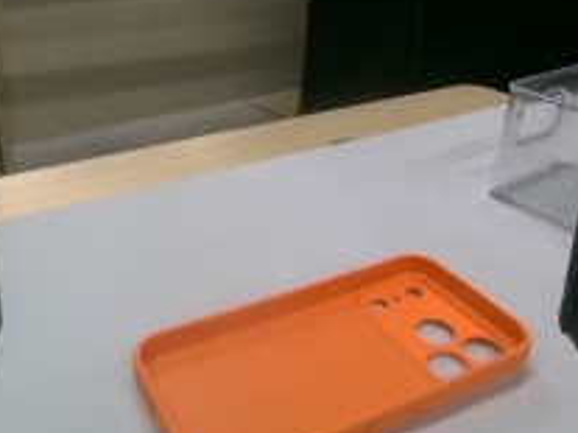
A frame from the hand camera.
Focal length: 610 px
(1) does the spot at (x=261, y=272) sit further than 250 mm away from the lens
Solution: Yes
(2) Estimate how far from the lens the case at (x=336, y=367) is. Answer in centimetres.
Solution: Close to 25.3 cm.
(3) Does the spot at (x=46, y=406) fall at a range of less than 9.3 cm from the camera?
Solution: No
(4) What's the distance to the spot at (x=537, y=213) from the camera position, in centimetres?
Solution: 38.8 cm.
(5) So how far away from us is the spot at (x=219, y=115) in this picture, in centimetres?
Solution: It's about 186.4 cm away.
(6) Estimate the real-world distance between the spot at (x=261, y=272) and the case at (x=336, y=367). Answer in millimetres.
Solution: approx 73 mm
